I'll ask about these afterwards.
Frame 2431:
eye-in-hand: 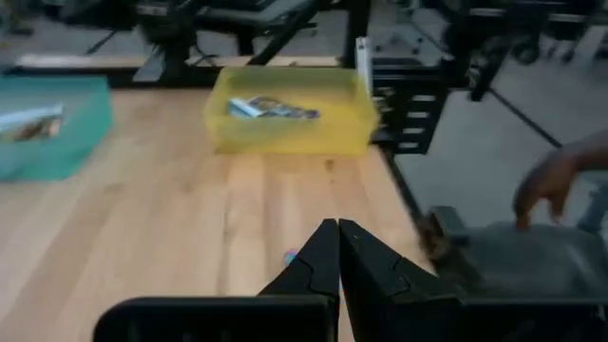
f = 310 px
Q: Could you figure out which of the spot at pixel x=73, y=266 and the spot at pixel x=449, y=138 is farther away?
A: The spot at pixel x=449, y=138.
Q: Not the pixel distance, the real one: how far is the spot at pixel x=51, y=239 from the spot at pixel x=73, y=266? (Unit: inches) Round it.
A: 2 in.
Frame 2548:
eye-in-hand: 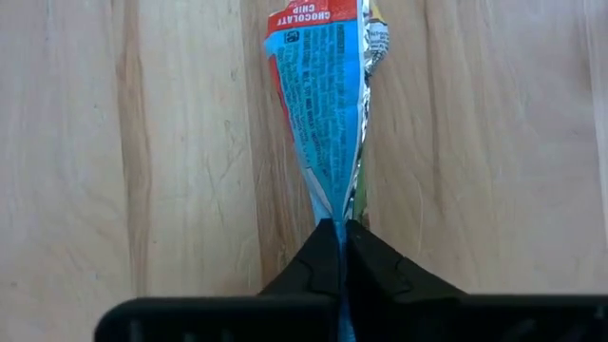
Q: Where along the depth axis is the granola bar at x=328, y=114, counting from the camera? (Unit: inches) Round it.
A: 4 in.
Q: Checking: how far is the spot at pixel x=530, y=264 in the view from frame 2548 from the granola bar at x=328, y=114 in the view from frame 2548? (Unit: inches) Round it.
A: 4 in.
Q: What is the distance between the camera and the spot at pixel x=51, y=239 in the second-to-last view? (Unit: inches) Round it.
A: 14 in.
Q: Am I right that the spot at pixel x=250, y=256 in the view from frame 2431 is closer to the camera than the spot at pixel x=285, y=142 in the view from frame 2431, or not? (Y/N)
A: Y.
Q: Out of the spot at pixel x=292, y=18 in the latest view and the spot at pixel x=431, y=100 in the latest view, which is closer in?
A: The spot at pixel x=292, y=18 in the latest view.
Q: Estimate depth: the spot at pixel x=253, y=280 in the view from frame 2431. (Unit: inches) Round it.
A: 13 in.
